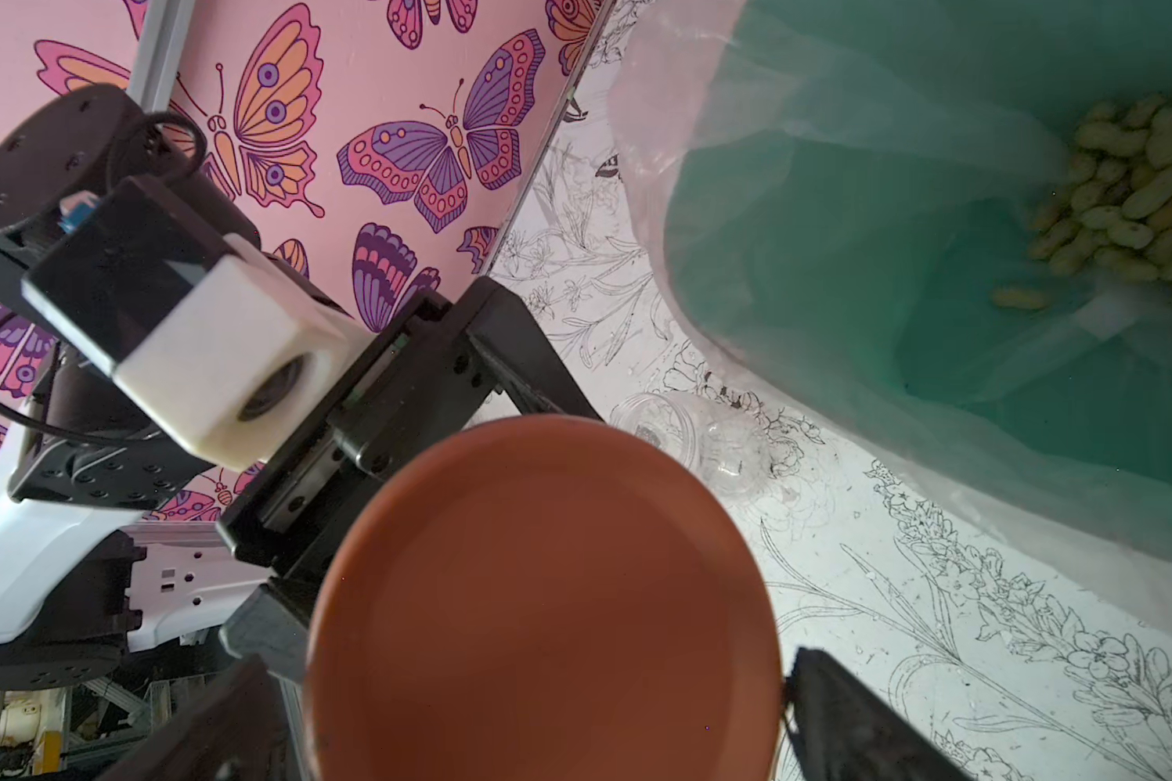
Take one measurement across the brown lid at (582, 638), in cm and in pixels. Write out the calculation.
True size ≈ 7.7 cm
Opposite edges: (310, 638), (777, 638)
Size in the image = 777 - 310 = 467 px
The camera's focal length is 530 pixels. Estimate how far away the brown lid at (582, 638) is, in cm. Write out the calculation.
Depth = focal length * true size / size in the image = 530 * 7.7 / 467 = 8.7 cm
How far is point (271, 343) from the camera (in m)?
0.10
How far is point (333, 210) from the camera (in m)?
0.64
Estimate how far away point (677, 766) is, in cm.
8.8
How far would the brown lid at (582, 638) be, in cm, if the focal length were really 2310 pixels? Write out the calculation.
Depth = focal length * true size / size in the image = 2310 * 7.7 / 467 = 38.1 cm
